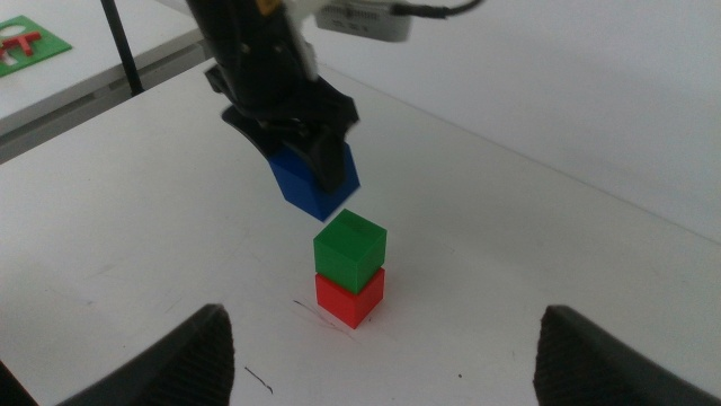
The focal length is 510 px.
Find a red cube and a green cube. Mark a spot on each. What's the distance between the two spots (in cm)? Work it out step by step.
Red cube: at (349, 298), depth ≈ 48.0 cm
Green cube: at (349, 248), depth ≈ 44.8 cm
Offset across the image ≈ 4.9 cm
Depth offset = 48.0 - 44.8 = 3.2 cm
Distance = sqrt(offset across the image^2 + depth offset^2) = sqrt(4.9^2 + 3.2^2) = 5.9 cm
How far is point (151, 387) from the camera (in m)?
0.079
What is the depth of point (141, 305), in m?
0.533
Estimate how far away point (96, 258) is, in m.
0.575
